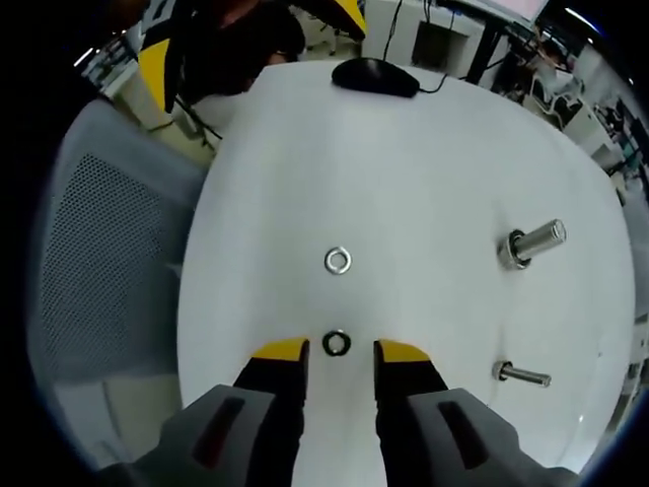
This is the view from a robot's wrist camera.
what is the distance from camera to pixel 274,68 minus the distance to pixel 436,388
[inches]
about 7.1 inches

How far does pixel 326,172 lie from the point of view of this shot? [inches]
about 6.8 inches

Report the depth value at pixel 231,183. [inches]
about 6.9 inches

Give me the depth of pixel 200,239. [inches]
about 6.3 inches

